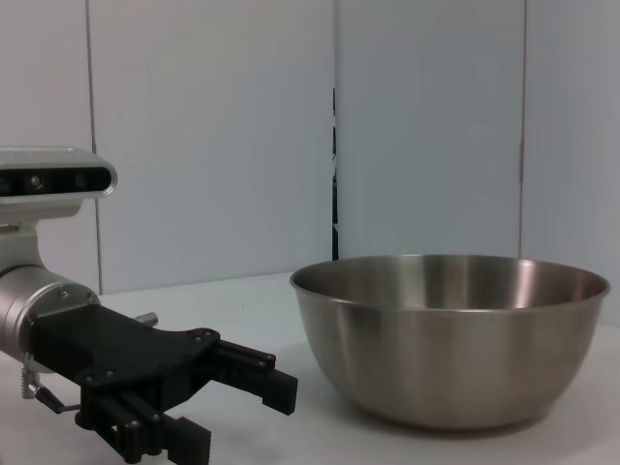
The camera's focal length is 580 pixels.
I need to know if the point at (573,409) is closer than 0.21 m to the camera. no
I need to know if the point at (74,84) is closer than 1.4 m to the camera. yes
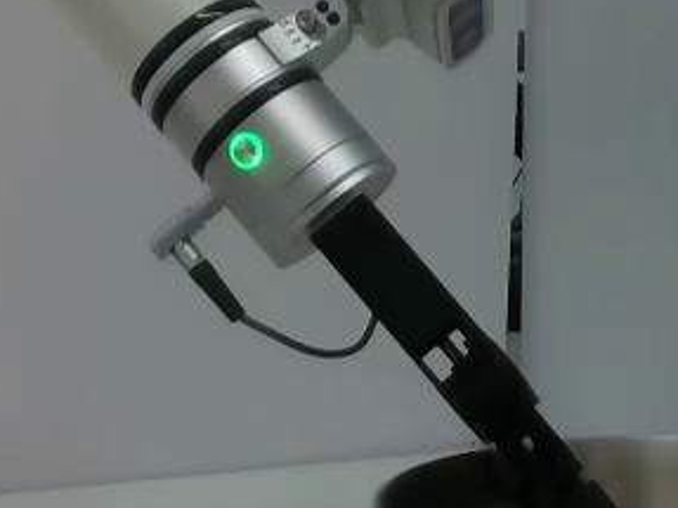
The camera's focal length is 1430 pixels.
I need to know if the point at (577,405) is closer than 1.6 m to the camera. yes
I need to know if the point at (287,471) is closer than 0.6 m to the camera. no
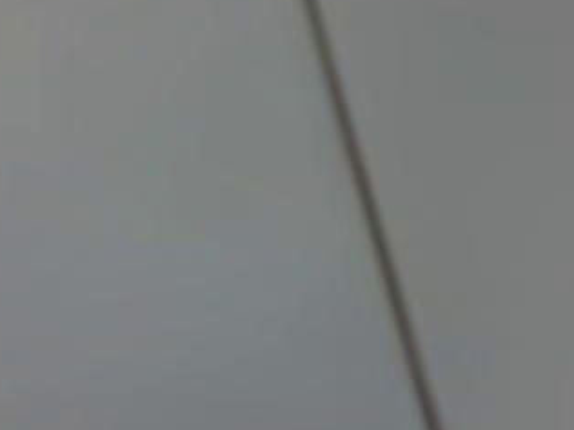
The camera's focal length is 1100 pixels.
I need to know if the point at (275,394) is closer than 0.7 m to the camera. yes
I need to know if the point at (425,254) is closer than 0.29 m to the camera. no
